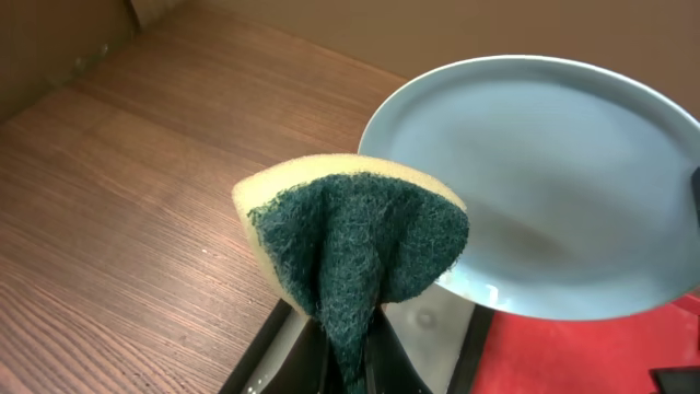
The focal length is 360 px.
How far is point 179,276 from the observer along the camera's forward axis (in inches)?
14.70

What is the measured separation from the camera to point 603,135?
155mm

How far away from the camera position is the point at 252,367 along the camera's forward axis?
12.72 inches

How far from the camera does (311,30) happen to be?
0.60m

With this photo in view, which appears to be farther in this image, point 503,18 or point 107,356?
point 503,18

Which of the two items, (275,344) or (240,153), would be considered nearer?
(275,344)

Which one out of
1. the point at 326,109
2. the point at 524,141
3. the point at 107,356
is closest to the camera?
the point at 524,141

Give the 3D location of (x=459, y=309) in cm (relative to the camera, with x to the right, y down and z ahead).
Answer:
(11.7, 11.9, 37.9)

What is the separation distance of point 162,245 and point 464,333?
33.8 centimetres

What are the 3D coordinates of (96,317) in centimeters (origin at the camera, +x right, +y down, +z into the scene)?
(-24.9, 11.8, 34.5)

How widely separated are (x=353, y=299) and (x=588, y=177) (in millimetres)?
150

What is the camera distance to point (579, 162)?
0.549 feet

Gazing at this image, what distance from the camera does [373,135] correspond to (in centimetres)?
20.3

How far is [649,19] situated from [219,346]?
562mm

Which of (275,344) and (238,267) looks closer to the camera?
(275,344)

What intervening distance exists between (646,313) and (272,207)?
494mm

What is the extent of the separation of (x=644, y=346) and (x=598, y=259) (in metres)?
0.29

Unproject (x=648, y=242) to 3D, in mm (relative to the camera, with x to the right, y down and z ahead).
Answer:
(143, 21, 169)

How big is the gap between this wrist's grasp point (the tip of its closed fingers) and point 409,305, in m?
0.30

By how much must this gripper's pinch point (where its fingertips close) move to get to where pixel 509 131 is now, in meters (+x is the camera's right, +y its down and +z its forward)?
(0.079, -0.066, 0.080)

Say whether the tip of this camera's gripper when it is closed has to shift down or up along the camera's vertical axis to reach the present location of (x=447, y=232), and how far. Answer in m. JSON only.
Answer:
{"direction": "up", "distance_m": 0.025}

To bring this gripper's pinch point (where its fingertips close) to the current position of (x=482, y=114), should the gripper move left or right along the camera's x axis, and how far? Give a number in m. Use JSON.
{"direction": "right", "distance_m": 0.067}

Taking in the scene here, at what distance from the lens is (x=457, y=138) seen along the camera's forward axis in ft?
0.63

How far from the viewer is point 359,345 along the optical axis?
0.256ft

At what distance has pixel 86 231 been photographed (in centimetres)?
39.1

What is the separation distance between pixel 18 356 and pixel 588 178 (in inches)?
18.55

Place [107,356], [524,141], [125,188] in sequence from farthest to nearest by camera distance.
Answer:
1. [125,188]
2. [107,356]
3. [524,141]
